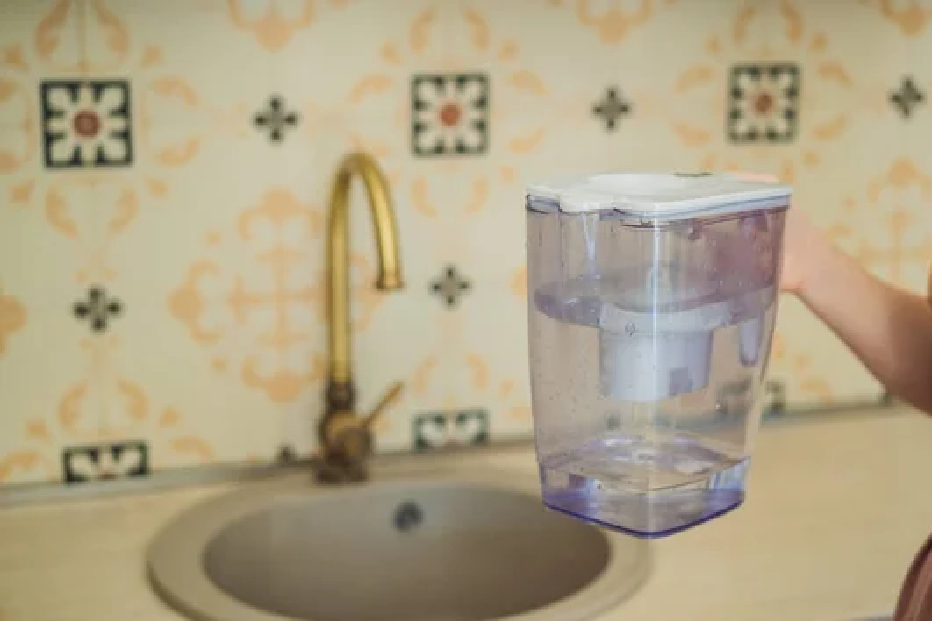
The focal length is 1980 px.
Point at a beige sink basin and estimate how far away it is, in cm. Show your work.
Location: (390, 563)
Endpoints: (148, 563), (646, 567)
Apparent span = sqrt((646 - 148)^2 + (567 - 563)^2) = 498 px
Actual span ≈ 48.7 cm
Distance from the camera = focal length * actual span / apparent span = 1980 * 48.7 / 498 = 193.6 cm
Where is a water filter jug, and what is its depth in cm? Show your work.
Location: (650, 342)
Endpoints: (632, 532), (664, 174)
Apparent span = sqrt((664 - 632)^2 + (532 - 174)^2) = 359 px
Actual span ≈ 26.8 cm
Distance from the camera = focal length * actual span / apparent span = 1980 * 26.8 / 359 = 147.8 cm
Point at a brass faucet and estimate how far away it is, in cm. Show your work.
Location: (343, 392)
Endpoints: (343, 479), (364, 153)
Apparent span = sqrt((364 - 343)^2 + (479 - 153)^2) = 327 px
Actual span ≈ 31.8 cm
Distance from the camera = focal length * actual span / apparent span = 1980 * 31.8 / 327 = 192.6 cm
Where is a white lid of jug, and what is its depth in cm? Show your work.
Location: (660, 193)
Endpoints: (527, 193), (790, 193)
Apparent span = 790 - 527 = 263 px
Actual span ≈ 19.0 cm
Distance from the camera = focal length * actual span / apparent span = 1980 * 19.0 / 263 = 143.0 cm
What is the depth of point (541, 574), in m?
1.950
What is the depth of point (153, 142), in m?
1.871
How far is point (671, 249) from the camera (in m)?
1.441
